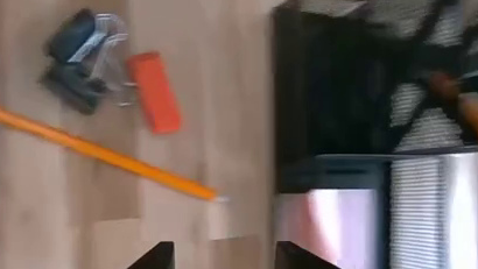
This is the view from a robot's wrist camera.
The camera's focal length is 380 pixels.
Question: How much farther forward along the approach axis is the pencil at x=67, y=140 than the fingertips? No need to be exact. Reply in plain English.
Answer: About 0.12 meters, forward only.

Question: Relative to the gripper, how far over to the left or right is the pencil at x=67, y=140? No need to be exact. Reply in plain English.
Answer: 0.09 meters left.

